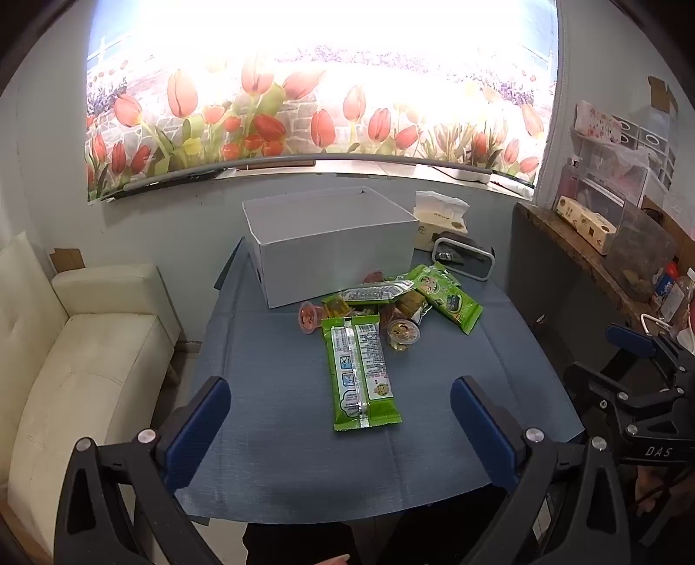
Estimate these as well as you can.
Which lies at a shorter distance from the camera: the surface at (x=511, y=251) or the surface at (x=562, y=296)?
surface at (x=511, y=251)

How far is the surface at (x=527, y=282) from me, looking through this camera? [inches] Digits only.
38.2

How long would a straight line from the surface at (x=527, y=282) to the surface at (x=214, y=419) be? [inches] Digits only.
48.6

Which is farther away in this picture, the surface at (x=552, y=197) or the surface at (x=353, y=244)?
surface at (x=552, y=197)

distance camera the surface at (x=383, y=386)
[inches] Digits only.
12.1

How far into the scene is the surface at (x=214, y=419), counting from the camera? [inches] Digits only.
3.5

